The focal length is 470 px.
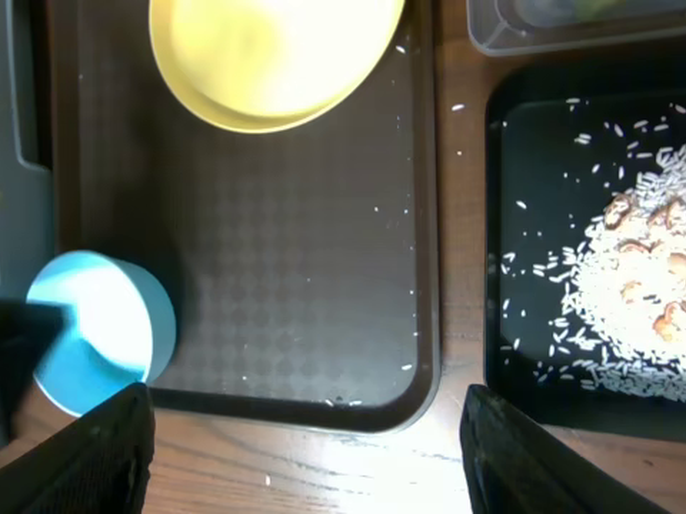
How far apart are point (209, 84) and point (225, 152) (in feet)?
0.164

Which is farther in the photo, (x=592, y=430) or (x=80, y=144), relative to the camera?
(x=80, y=144)

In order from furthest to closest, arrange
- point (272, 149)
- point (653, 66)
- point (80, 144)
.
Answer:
point (80, 144) > point (272, 149) > point (653, 66)

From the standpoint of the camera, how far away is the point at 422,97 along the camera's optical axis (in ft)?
0.966

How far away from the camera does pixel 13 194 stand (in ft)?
1.109

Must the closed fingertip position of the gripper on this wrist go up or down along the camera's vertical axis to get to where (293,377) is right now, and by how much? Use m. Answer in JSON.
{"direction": "down", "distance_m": 0.050}

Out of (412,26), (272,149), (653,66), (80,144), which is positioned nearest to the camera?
(653,66)

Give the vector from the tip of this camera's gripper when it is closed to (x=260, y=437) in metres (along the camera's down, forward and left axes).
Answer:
(0.097, 0.238, 0.051)

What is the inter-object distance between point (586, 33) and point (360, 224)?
0.166 metres

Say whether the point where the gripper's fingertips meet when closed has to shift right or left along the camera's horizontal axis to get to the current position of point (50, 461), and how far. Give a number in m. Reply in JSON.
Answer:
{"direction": "left", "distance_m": 0.035}

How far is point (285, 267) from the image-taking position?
321 millimetres

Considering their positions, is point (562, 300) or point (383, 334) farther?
point (383, 334)

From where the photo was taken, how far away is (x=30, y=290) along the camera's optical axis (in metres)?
0.320

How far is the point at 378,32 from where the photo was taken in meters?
0.291

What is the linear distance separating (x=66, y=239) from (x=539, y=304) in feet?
1.176

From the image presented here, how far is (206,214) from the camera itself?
0.337 meters

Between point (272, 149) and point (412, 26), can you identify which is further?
point (272, 149)

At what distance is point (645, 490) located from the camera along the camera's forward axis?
273 mm

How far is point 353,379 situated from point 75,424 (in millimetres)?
247

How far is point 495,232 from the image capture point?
0.286m

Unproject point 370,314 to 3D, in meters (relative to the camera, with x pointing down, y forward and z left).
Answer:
(0.038, 0.307, -0.017)

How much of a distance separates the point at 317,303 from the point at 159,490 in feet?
0.676

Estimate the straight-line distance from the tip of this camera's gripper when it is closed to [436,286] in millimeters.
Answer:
209

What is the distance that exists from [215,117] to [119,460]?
0.904 feet

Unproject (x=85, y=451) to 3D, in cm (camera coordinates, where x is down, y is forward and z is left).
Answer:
(3.2, 7.2, 4.2)

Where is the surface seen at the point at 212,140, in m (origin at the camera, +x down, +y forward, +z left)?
(-0.086, 0.333, 0.096)

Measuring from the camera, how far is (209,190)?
1.100 ft
